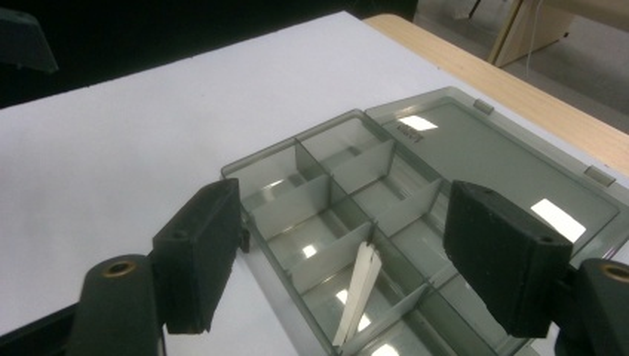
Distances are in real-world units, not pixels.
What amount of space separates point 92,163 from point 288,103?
0.651 feet

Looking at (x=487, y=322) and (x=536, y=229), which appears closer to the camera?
(x=536, y=229)

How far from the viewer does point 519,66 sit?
157.2cm

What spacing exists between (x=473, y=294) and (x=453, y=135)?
0.154 metres

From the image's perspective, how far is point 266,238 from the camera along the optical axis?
0.237 metres

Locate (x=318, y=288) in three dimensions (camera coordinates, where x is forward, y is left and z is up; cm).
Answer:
(21.6, -0.3, -7.4)

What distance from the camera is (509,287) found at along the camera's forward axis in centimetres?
7.2

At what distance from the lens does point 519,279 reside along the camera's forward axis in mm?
69

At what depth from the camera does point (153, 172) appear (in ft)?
0.949

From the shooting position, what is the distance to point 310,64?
0.404 metres

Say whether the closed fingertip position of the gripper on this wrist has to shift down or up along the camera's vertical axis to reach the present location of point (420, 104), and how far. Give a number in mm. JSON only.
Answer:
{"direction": "up", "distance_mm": 80}

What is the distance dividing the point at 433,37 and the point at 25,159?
1.726 feet

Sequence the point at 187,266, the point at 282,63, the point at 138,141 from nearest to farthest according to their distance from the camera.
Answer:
the point at 187,266
the point at 138,141
the point at 282,63

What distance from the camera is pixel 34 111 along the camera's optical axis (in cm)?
34.1

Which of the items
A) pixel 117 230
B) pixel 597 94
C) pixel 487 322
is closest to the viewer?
pixel 487 322

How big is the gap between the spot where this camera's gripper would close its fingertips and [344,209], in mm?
122

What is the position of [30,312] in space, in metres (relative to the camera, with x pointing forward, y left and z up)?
(0.211, 0.186, -0.088)

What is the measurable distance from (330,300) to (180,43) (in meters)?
0.769

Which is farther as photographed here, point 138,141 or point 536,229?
point 138,141

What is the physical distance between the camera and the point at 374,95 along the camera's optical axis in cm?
36.2

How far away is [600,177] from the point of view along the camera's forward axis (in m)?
0.266

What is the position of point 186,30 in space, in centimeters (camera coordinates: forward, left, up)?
(76.2, 30.3, 35.0)

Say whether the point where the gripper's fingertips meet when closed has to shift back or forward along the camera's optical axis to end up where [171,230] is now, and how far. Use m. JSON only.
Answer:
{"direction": "back", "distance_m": 0.045}

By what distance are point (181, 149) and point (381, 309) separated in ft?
0.748

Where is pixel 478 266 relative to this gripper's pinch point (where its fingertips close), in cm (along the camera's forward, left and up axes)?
(-2.9, -3.4, -1.6)

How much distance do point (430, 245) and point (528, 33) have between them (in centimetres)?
169.4

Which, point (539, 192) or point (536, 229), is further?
point (539, 192)
